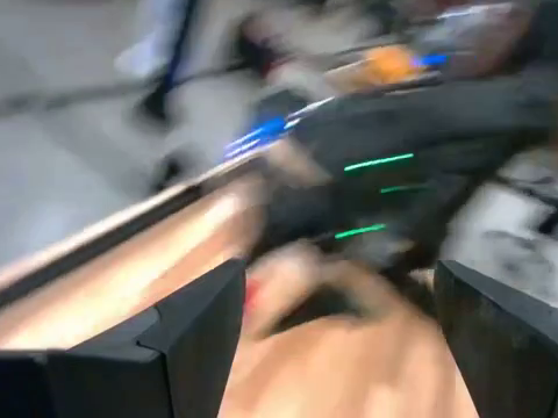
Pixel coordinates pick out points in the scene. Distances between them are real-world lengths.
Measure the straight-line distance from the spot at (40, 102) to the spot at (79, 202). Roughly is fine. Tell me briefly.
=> 68 cm or so.
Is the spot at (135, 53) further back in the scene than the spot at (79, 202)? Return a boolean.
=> true
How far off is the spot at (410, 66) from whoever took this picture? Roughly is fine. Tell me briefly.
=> About 172 cm from the camera.
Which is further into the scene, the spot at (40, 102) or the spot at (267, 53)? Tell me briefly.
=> Probably the spot at (267, 53).
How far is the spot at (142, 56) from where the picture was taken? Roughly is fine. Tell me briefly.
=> Around 266 cm.
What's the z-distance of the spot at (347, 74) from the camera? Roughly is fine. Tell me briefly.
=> 162 cm or so.
